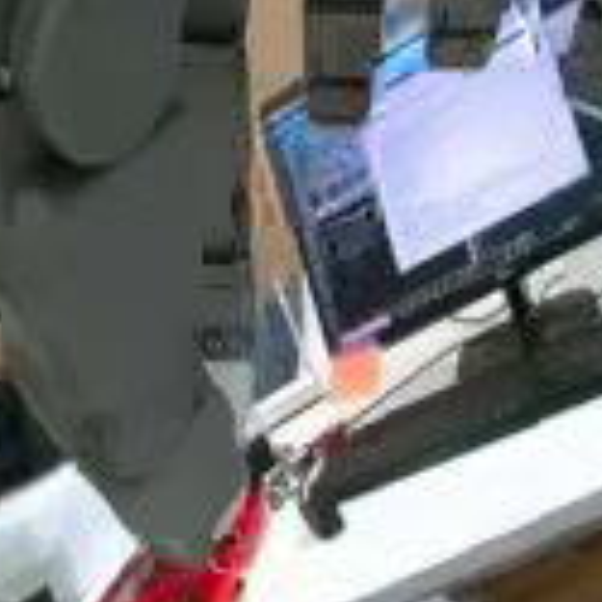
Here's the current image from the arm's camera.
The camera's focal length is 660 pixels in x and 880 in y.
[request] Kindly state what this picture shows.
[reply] The picture shows a blurry, tilted view of a desk area with a lit display, a large dark grey form and some bright red material.
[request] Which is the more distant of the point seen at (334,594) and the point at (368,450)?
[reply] The point at (368,450)
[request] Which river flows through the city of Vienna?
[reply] The Danube flows through Vienna.
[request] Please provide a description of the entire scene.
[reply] The tilted, blurry view shows a workspace with a lit screen on a stand and a long dark object on a white surface in front of it. A large dark grey form fills much of the left side, with bright red material beneath it. Dark parts, possibly belonging to the gripper, extend into view from the top edge.
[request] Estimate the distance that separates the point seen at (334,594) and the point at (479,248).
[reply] 45.2 cm
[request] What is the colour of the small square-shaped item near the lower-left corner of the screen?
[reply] The small square-shaped item is orange.
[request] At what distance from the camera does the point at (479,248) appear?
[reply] 90.9 cm
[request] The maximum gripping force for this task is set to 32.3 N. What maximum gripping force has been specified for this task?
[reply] The maximum gripping force specified is 32.3 N.
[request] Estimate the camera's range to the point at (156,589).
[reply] 76.0 cm
